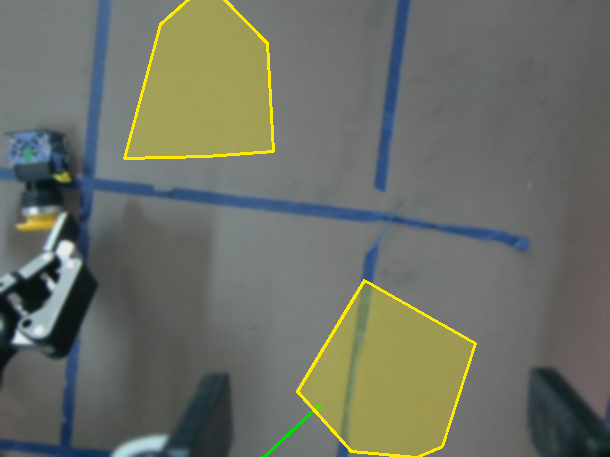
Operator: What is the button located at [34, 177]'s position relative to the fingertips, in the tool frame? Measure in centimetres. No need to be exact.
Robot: 25 cm to the left, 6 cm up and 22 cm forward, gripper frame.
